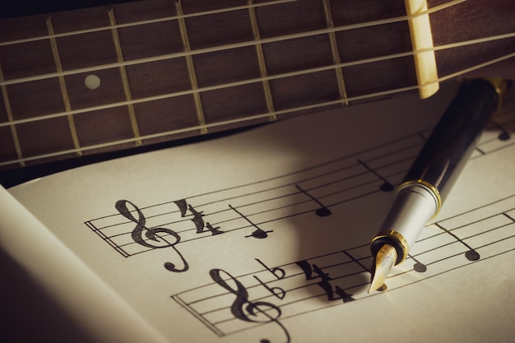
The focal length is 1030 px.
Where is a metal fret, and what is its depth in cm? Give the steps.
Location: (63, 86)
Opposite edges: (47, 17), (78, 154)
Apparent size = √((78 − 47)² + (154 − 17)²) = 140 px
True size ≈ 4.5 cm
Depth = focal length × true size / apparent size = 1030 × 4.5 / 140 = 33.1 cm
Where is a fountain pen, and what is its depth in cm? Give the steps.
Location: (434, 173)
Opposite edges: (368, 291), (490, 79)
Apparent size = √((490 − 368)² + (291 − 79)²) = 245 px
True size ≈ 7.8 cm
Depth = focal length × true size / apparent size = 1030 × 7.8 / 245 = 32.8 cm
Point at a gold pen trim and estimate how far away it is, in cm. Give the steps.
Location: (429, 188)
Opposite edges: (408, 180), (442, 202)
Apparent size = √((442 − 408)² + (202 − 180)²) = 40 px
True size ≈ 1.3 cm
Depth = focal length × true size / apparent size = 1030 × 1.3 / 40 = 33.5 cm
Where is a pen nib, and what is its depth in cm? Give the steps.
Location: (382, 266)
Opposite edges: (371, 292), (390, 245)
Apparent size = √((390 − 371)² + (292 − 245)²) = 51 px
True size ≈ 1.5 cm
Depth = focal length × true size / apparent size = 1030 × 1.5 / 51 = 30.3 cm
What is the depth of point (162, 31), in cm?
33.0
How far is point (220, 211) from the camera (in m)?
0.333
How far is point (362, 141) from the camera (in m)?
0.365
